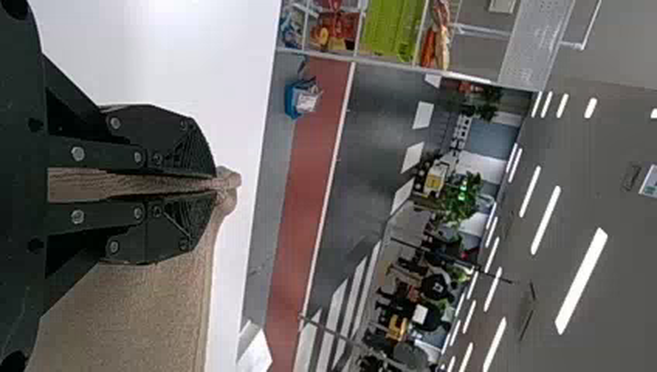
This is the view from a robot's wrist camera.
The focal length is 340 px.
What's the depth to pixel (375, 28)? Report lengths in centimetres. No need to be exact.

About 148 centimetres from the camera.

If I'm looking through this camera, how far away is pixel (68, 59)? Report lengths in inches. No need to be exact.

Roughly 16 inches.

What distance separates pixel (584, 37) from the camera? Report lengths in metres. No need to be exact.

Maybe 1.52 metres.

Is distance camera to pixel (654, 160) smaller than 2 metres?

No

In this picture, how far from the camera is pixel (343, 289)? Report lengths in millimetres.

Pixel (343, 289) sits about 5284 millimetres away.

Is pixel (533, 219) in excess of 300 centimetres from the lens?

Yes

